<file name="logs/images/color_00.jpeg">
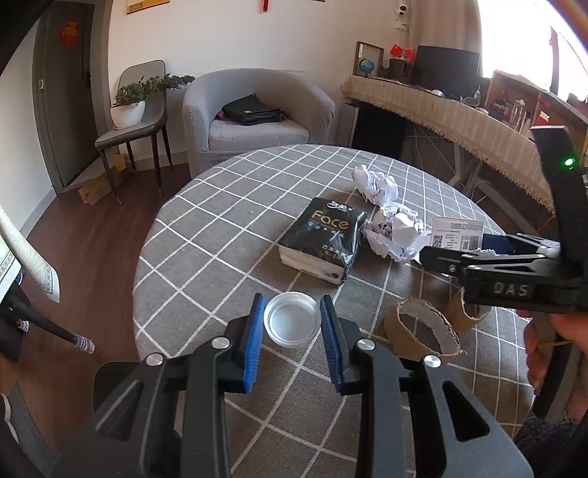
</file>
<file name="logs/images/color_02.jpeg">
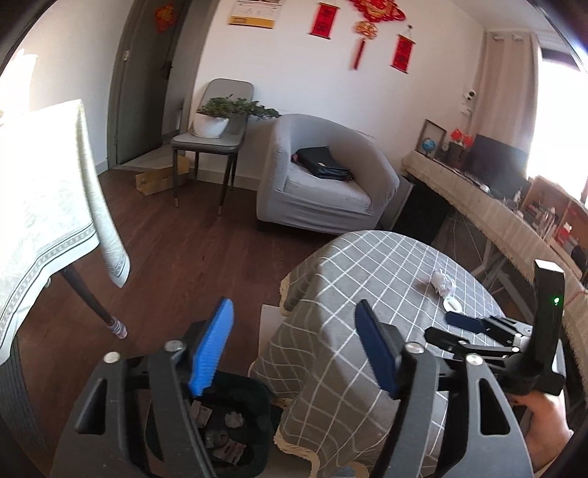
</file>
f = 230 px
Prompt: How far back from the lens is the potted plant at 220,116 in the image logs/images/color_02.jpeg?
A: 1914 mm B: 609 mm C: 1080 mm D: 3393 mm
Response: C

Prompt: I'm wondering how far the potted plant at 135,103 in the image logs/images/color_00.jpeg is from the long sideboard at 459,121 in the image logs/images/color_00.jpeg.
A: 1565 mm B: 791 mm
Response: A

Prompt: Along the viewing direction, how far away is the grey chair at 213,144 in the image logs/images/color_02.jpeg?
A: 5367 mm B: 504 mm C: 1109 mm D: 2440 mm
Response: C

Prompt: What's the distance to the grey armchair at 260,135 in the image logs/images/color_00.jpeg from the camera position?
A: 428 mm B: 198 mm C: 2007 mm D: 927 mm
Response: D

